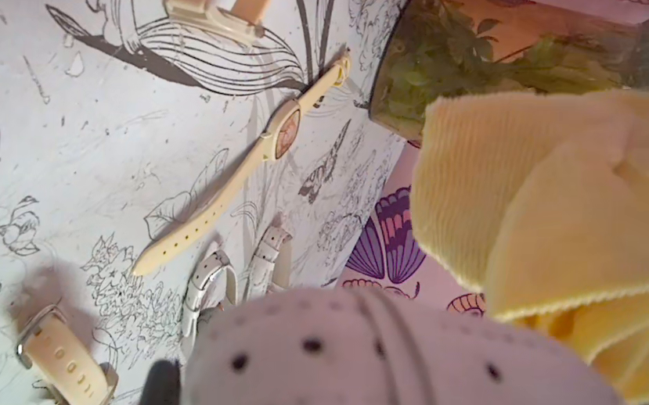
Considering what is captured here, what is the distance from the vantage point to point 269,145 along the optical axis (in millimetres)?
318

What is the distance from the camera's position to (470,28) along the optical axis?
1.603ft

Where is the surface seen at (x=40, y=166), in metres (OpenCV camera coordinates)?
(-0.089, -0.009, 0.152)

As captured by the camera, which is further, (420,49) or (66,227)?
(420,49)

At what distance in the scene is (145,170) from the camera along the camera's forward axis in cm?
21.1

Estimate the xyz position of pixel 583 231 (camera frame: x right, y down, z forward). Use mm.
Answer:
(70, 5, 177)

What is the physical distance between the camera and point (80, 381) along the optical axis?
0.581ft

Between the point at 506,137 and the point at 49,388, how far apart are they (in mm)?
193

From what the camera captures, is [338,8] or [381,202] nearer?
[338,8]

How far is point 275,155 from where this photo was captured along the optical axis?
12.82 inches

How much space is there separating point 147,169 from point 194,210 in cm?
6.3

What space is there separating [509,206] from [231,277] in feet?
0.728

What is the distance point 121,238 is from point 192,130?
55 millimetres

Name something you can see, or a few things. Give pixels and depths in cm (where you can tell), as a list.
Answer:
- cloth (597, 220): 17.7 cm
- white perforated strap (354, 368)

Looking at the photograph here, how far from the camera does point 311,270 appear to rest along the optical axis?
62.4 centimetres

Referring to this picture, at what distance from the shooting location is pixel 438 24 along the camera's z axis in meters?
0.489

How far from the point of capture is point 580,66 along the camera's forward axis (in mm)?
480

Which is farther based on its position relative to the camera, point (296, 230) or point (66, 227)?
point (296, 230)
